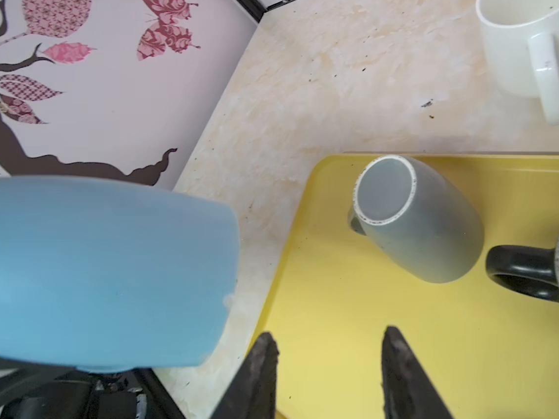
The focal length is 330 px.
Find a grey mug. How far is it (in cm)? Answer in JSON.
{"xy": [410, 210], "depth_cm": 21.9}
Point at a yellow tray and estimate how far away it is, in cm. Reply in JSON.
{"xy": [528, 386], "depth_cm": 22.3}
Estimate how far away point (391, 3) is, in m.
0.519
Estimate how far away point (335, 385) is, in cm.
30.2
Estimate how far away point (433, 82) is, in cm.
39.7
